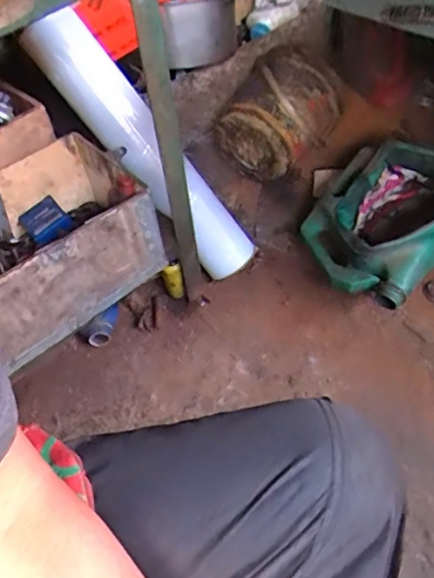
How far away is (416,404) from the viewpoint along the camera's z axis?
870 millimetres

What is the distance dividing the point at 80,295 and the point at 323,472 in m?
0.518

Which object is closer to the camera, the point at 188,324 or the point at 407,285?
the point at 407,285

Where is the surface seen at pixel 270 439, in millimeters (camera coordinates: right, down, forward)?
(33, 93, 349)

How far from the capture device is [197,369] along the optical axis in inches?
36.80

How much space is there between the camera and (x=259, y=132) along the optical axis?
3.426 ft

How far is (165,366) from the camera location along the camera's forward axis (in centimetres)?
93.7

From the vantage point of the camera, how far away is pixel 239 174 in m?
1.162

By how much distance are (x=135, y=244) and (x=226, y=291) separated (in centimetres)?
26.4

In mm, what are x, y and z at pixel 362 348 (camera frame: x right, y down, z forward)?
(237, 97, 928)

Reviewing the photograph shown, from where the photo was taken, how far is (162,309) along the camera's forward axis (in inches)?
39.91

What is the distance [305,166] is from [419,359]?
17.78 inches

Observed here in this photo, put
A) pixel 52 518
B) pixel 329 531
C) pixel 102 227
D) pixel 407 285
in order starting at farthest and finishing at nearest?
1. pixel 407 285
2. pixel 102 227
3. pixel 329 531
4. pixel 52 518

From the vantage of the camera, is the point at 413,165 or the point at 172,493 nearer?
the point at 172,493

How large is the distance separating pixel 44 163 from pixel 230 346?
1.379ft

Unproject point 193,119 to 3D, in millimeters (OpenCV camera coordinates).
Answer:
(-49, -360, 1194)

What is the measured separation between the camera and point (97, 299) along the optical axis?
80.4 cm

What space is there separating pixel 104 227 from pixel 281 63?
1.854 ft

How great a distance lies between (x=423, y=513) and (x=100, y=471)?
22.86 inches

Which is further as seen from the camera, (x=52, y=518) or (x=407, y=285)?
(x=407, y=285)

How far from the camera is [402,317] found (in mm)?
939

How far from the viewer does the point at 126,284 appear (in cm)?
83.1

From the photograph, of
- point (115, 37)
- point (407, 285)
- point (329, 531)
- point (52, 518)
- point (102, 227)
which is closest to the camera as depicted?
point (52, 518)
